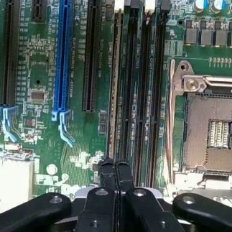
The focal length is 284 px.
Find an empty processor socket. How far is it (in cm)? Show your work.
Position in the image: (220, 129)
Endpoints: (216, 174), (222, 96)
Apparent size = sqrt((222 - 216)^2 + (174 - 96)^2) = 78 px
Physical size ≈ 5.6 cm
Depth = focal length * physical size / apparent size = 284 * 5.6 / 78 = 20.4 cm
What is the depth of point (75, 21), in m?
0.21
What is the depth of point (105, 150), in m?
0.21
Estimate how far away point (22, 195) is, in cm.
20.9
